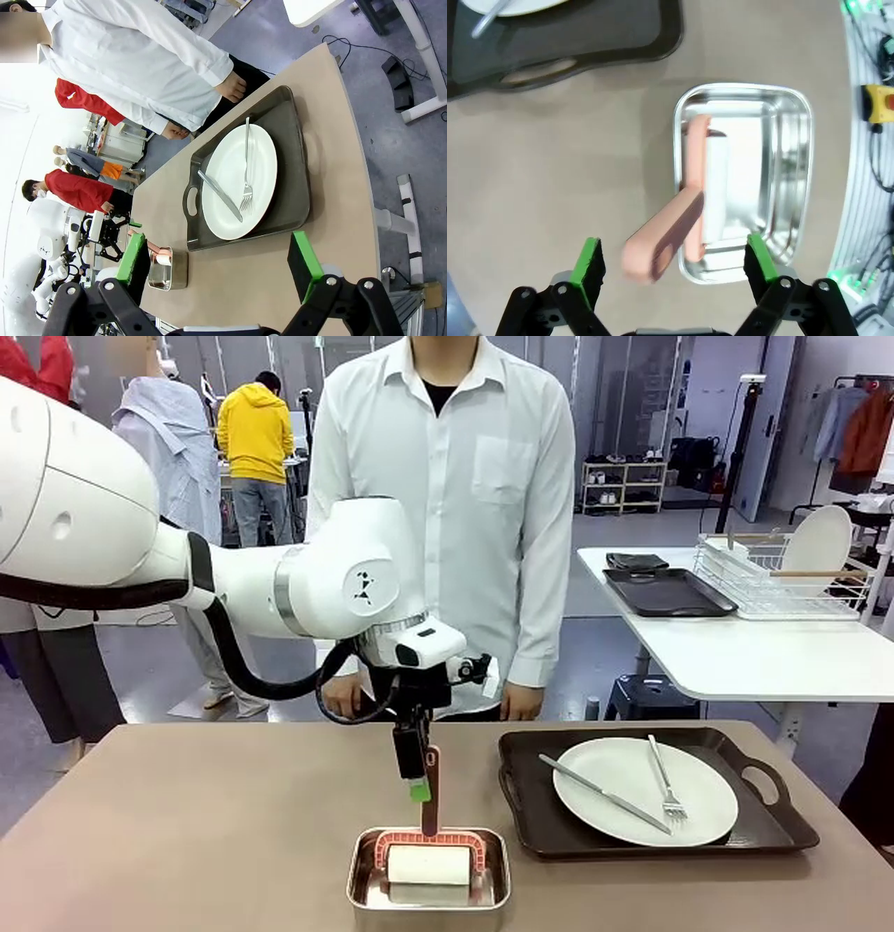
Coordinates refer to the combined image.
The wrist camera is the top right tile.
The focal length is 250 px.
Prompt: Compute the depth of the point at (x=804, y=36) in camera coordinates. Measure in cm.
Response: 23.9

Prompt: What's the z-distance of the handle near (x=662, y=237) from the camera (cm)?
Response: 12.2

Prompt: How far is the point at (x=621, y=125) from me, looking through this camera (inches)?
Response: 9.6

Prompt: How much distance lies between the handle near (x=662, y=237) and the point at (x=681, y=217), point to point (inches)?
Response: 1.2

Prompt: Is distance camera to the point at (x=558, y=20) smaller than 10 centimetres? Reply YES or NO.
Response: NO.

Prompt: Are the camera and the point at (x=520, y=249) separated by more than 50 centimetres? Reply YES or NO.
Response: NO.

